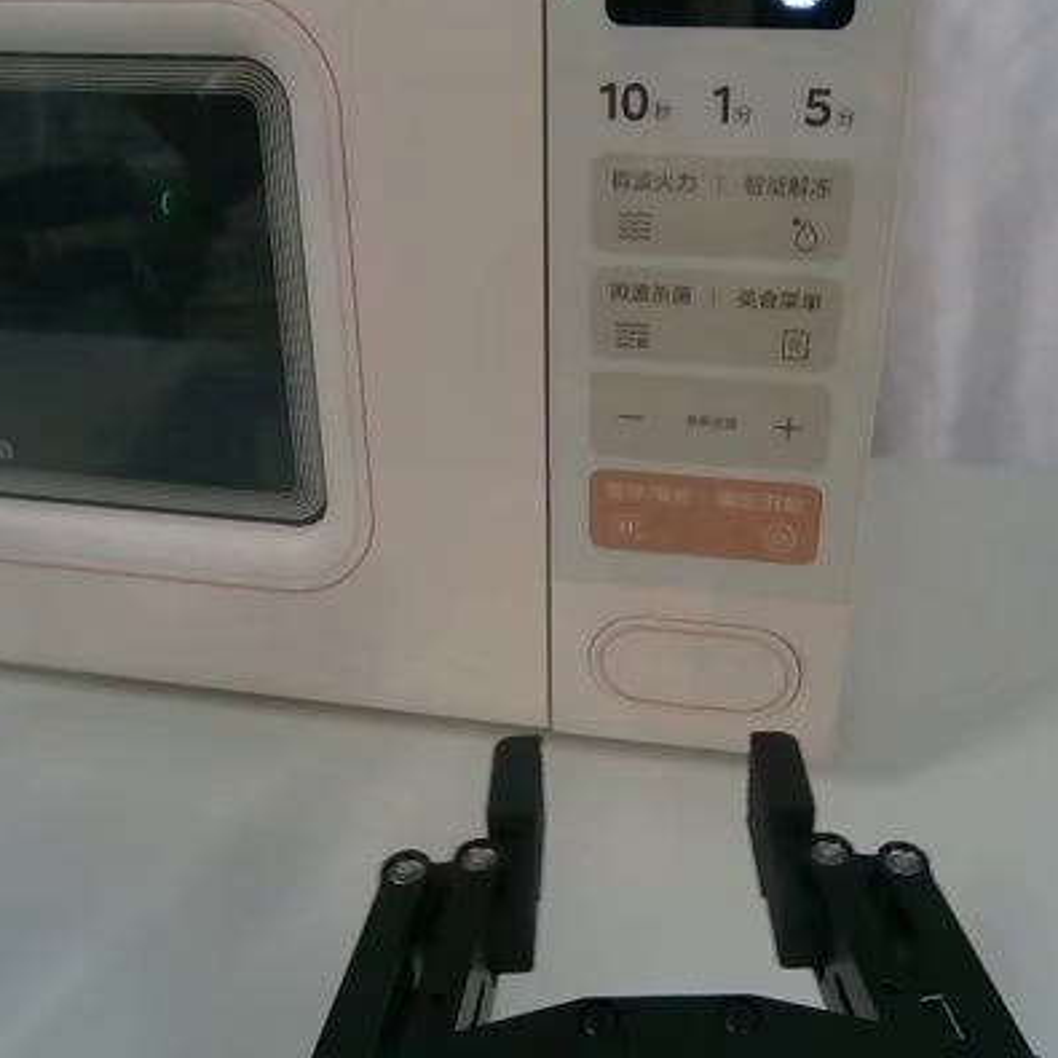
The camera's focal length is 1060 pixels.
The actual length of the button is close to 5.8 centimeters.
